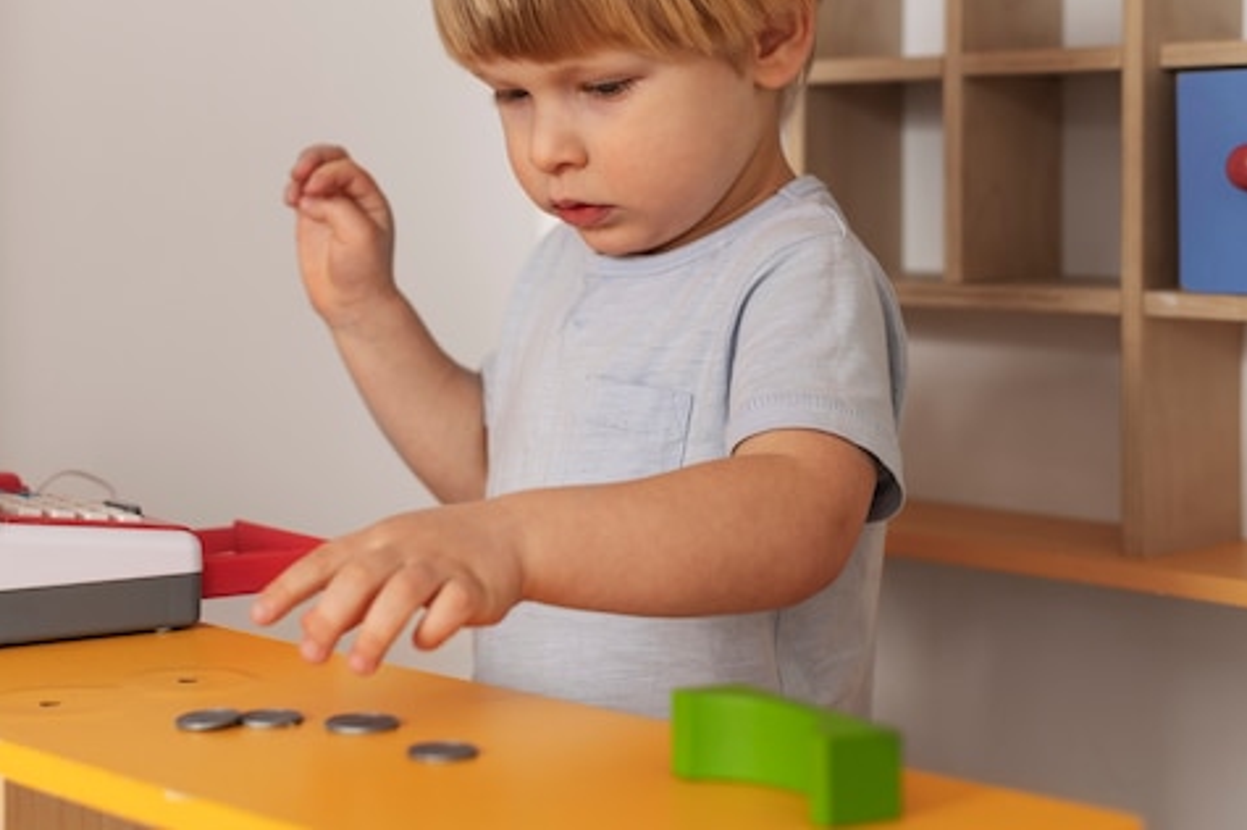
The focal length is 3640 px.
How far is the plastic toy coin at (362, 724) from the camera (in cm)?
141.0
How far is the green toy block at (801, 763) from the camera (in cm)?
130.2
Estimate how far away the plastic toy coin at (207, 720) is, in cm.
141.3
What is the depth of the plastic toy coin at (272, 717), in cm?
141.8
